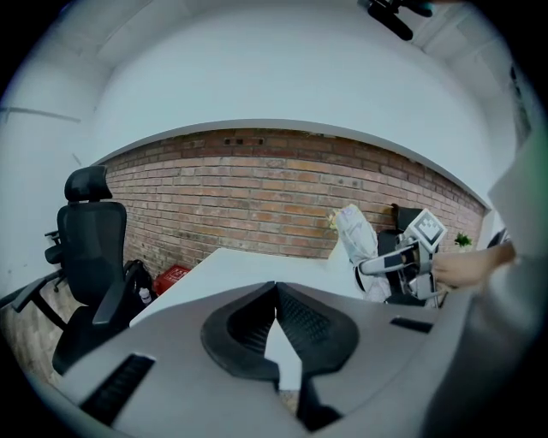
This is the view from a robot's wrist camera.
**Question:** Judging by depth only, is the spot at <166, 292> nearer to the viewer than the spot at <358, 204>? Return a boolean.
**Answer:** true

**Question:** Give the depth of the spot at <319, 251> relative to the camera. Use cm.
**Answer:** about 70.8cm

**Question:** Where along the depth axis is the spot at <213, 302>, counting from the camera? Use cm.
**Answer:** about 7.0cm

**Question:** How much farther from the camera is the spot at <190, 289> than the spot at <338, 311>? Use cm.
**Answer:** about 32.4cm

**Question:** i need the depth for the spot at <354, 192>
Use cm.
**Answer:** about 64.0cm

**Question:** Find the real distance, not the image one, between the spot at <358, 204> and the spot at <213, 302>. Use cm.
**Answer:** about 78.4cm

**Question:** How long would a straight line from the spot at <354, 192> to the spot at <166, 292> be? Use cm.
**Answer:** about 95.6cm

